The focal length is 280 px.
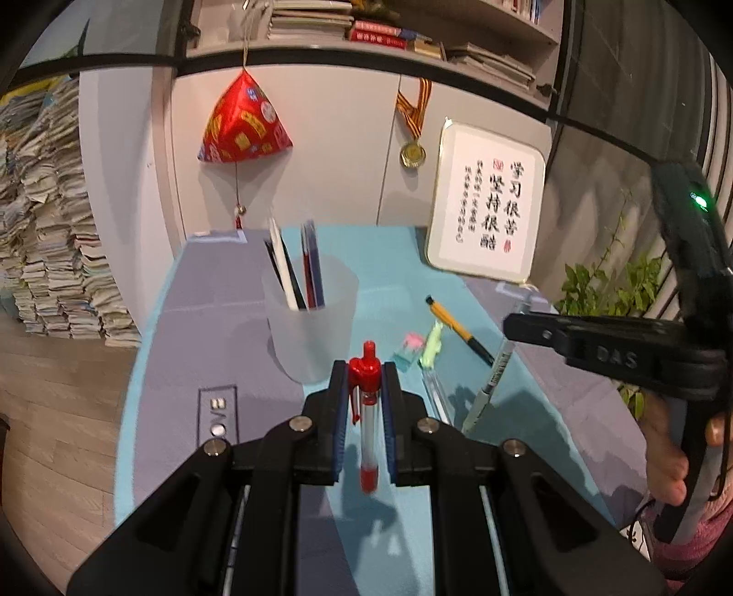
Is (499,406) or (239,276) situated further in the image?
(239,276)

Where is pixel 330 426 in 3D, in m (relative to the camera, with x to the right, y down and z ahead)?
(-0.012, 0.039, 0.080)

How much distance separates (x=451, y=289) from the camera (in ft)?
1.28

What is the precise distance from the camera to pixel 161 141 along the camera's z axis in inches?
16.73

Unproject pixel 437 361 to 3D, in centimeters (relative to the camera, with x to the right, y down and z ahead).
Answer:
(7.4, 6.6, 29.0)

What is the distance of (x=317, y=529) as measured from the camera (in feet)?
0.48

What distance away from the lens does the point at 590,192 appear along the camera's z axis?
614mm

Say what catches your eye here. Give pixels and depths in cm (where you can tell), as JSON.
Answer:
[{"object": "red-capped clear pen", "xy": [367, 412]}, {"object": "medal", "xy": [412, 153], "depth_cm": 61.2}, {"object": "framed calligraphy sign", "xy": [488, 215], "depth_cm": 40.1}, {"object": "frosted pen cup", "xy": [311, 325], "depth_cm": 19.8}, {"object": "red ornament", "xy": [242, 123], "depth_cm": 37.5}]

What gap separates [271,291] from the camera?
20.6 cm

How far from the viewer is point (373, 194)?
2.239ft

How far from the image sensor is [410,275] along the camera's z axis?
404 millimetres

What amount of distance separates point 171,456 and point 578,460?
1.270 ft

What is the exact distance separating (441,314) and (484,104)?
24.08 inches

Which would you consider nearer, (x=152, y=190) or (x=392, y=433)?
(x=392, y=433)

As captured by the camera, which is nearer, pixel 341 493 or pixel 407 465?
pixel 407 465

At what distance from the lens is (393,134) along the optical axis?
58.4 centimetres

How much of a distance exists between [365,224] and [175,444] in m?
0.67

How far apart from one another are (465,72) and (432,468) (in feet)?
2.62
